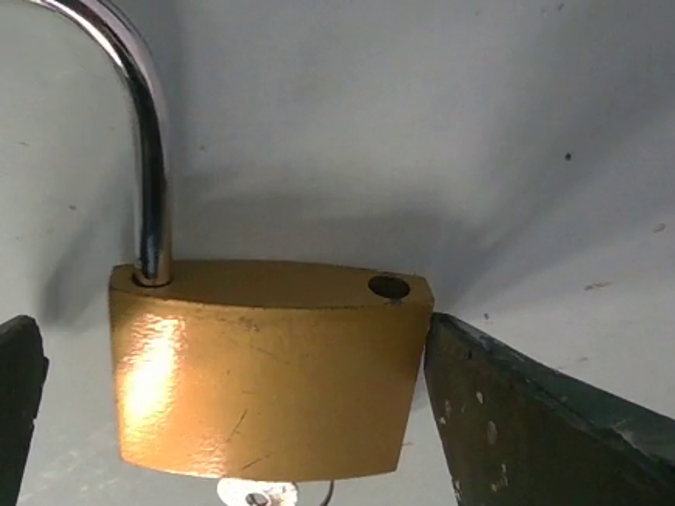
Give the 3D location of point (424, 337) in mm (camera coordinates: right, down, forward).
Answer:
(18, 18, 146)

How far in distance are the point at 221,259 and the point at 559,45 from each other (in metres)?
0.077

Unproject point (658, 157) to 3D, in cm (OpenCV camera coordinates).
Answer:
(6.3, -1.9, 14.4)

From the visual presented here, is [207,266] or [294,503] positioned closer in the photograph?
[207,266]

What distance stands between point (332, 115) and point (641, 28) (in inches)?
2.25

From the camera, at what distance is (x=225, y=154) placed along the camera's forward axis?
0.424ft

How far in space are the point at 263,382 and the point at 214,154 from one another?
0.157 feet

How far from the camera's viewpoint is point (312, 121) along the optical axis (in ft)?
0.423

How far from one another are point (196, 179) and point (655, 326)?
11.3 centimetres

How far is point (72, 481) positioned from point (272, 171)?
0.106 meters

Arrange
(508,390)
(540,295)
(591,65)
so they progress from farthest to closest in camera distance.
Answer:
1. (540,295)
2. (591,65)
3. (508,390)

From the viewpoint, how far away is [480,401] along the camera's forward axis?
0.119 metres

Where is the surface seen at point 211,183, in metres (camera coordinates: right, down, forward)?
(-0.026, -0.014, 0.132)

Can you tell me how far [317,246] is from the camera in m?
0.144

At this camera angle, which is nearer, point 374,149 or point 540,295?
point 374,149

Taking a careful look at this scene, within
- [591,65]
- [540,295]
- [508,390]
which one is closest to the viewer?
[508,390]

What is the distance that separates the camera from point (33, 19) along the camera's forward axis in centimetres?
11.0

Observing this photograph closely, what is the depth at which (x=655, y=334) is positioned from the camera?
170mm

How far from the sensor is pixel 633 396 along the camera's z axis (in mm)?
181

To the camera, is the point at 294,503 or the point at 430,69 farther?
the point at 294,503

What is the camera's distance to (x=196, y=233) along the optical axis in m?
0.138

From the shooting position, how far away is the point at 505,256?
0.498 feet
